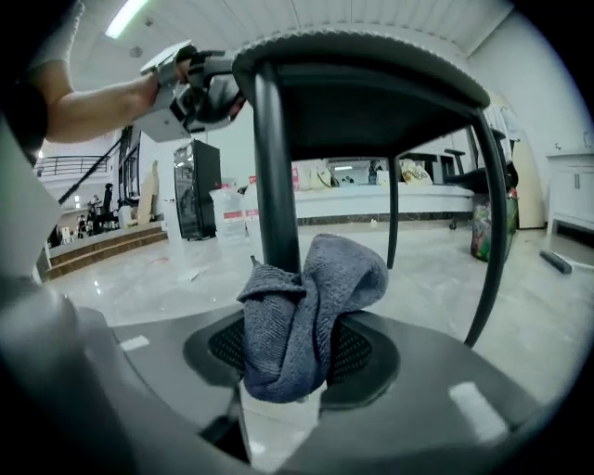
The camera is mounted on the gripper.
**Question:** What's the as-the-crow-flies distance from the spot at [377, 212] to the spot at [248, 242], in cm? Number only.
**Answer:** 129.6

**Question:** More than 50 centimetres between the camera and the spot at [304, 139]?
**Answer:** No.

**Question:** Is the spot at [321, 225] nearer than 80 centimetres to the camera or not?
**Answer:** No.

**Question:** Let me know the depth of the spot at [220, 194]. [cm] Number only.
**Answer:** 112.3

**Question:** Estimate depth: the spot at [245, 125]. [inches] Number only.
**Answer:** 64.0

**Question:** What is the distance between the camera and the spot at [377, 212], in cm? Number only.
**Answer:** 136.0

